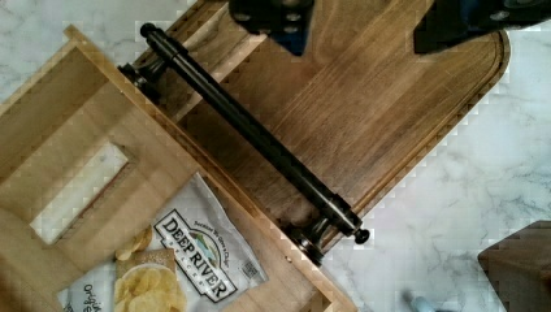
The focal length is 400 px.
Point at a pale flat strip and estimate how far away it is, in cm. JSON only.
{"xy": [78, 189], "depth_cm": 40.0}
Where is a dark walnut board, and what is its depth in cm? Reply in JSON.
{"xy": [363, 111], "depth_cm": 45.3}
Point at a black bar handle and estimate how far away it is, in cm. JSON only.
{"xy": [254, 130], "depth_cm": 38.3}
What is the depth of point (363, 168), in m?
0.445
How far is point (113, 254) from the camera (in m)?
0.400
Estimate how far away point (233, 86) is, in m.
0.463
